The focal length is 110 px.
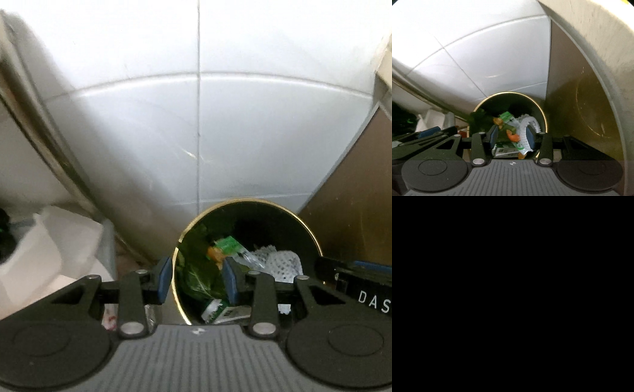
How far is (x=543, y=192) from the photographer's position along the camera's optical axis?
0.034m

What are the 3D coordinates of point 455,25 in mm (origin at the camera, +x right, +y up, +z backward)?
(-103, 136, -148)

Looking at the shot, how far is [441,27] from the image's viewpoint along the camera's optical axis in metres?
0.140

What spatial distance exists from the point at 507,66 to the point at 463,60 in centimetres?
11.3

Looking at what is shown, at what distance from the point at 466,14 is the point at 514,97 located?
0.876ft

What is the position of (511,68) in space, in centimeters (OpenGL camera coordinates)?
(-0.5, 8.7, -29.2)

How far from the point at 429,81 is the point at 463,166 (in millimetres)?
308

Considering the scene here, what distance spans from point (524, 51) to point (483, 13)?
0.430 ft

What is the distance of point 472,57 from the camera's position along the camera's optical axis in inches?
9.05

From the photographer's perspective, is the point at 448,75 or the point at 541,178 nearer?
the point at 541,178

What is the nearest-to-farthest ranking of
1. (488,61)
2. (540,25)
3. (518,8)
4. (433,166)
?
(433,166) < (518,8) < (540,25) < (488,61)

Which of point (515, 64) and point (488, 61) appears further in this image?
point (515, 64)

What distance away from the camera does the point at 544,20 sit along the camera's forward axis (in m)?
0.171

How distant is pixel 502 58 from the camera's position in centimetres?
25.3

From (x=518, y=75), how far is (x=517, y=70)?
23 mm

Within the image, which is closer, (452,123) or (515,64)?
(515,64)

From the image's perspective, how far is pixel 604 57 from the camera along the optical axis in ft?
0.265

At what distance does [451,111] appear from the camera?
15.22 inches

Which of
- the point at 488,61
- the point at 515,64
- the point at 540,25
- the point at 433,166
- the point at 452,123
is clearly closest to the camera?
the point at 433,166

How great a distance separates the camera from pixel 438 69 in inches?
8.99

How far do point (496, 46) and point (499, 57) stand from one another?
32 mm

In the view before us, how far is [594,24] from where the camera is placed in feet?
0.234

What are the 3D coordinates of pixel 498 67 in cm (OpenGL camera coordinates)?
(-3.9, 8.7, -27.9)
